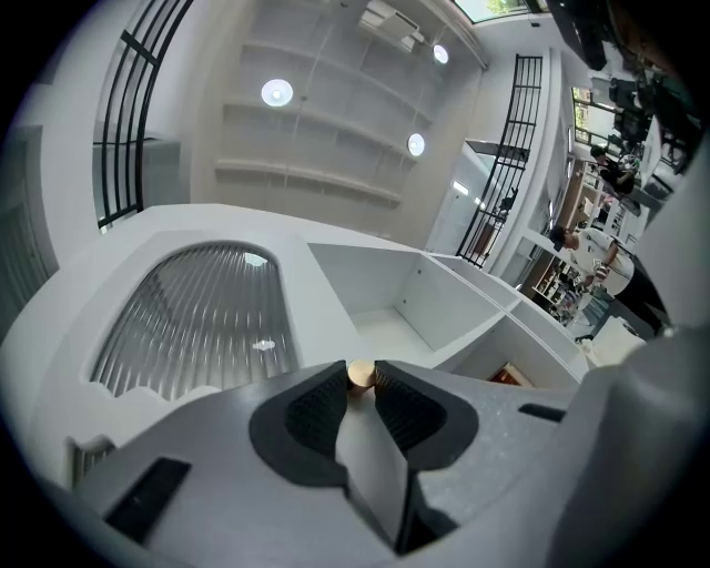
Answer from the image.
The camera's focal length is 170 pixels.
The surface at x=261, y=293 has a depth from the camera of 161mm.
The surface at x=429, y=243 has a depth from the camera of 5351mm.
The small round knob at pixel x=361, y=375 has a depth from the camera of 107mm.
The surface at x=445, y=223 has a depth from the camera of 5062mm.
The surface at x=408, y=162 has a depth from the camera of 4315mm.
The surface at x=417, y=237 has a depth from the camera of 5389mm.
